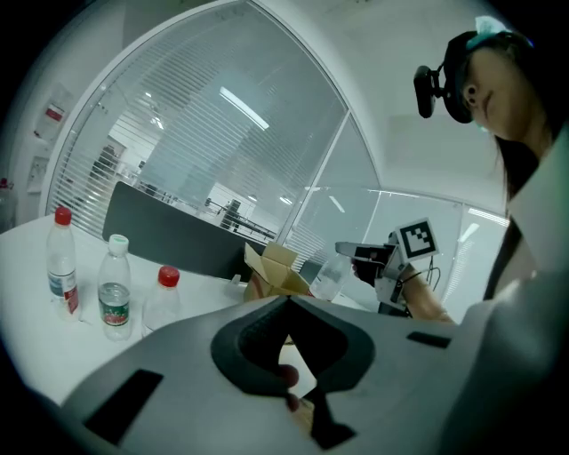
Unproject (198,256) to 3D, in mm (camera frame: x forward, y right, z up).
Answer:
(532, -392, -123)

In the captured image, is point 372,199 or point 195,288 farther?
point 372,199

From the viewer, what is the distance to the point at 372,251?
22.5 centimetres

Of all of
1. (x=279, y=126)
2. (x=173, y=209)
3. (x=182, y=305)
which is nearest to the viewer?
(x=182, y=305)

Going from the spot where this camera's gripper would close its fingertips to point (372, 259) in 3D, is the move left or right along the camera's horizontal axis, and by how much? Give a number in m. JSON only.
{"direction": "right", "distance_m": 0.154}

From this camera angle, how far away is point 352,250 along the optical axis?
25.2 centimetres

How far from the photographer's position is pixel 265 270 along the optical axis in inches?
25.72

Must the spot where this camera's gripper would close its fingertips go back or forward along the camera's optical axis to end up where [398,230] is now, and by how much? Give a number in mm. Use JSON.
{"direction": "forward", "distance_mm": 79}

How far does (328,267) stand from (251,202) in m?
0.548

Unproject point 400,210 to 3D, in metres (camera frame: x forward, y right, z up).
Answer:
(1.471, 1.528, 0.253)

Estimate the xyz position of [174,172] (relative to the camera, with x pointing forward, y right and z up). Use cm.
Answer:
(44.3, -46.8, 23.6)

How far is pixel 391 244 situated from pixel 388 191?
2.034 m

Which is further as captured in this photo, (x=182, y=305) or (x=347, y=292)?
(x=347, y=292)

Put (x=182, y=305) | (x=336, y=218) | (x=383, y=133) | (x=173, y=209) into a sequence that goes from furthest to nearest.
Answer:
(x=383, y=133)
(x=336, y=218)
(x=173, y=209)
(x=182, y=305)

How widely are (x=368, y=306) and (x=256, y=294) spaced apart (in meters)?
1.582

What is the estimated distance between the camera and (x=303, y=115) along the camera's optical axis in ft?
2.308

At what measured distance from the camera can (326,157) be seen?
2.911ft

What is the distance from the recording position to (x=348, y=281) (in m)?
1.622

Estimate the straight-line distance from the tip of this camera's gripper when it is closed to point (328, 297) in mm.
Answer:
194

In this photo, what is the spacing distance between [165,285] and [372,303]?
1865 millimetres

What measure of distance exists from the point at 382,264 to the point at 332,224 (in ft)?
3.194

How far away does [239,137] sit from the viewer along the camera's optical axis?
1.820 ft

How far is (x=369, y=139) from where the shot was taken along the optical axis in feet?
3.989

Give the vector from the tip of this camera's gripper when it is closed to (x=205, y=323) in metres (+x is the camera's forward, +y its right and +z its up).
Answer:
(-0.054, -0.050, 0.004)

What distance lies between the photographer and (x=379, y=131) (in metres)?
1.349

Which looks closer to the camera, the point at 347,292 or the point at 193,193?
the point at 193,193

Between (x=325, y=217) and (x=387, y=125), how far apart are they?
1.819 meters
